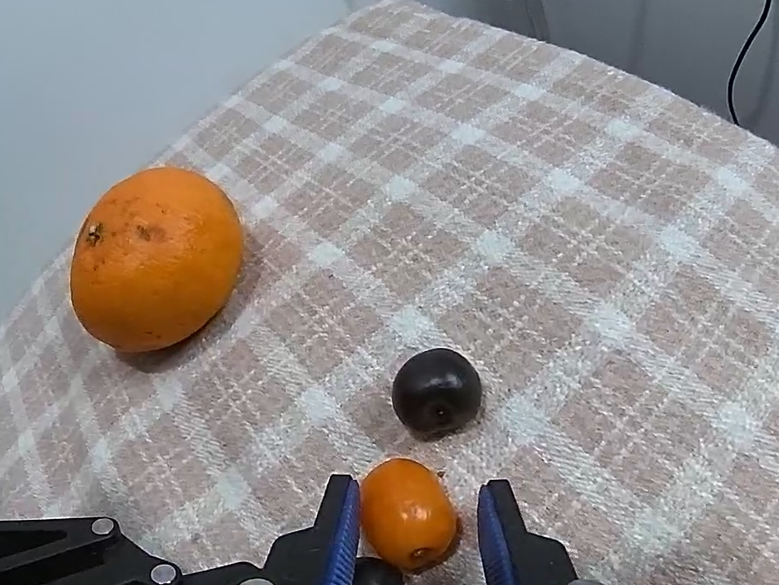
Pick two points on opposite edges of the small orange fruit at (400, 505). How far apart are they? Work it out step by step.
Physical span ≈ 2.9 cm
Edge pixels: (380, 463), (431, 566)
Apparent span = √((431 - 380)² + (566 - 463)²) = 115 px
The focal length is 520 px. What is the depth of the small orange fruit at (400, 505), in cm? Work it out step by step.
Distance from the camera = focal length · physical span / apparent span = 520 · 2.9 / 115 = 13.1 cm
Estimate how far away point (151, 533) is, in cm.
15.3
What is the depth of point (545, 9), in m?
0.387
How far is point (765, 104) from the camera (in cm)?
29.1
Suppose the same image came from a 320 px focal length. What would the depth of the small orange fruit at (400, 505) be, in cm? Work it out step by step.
Distance from the camera = focal length · physical span / apparent span = 320 · 2.9 / 115 = 8.1 cm
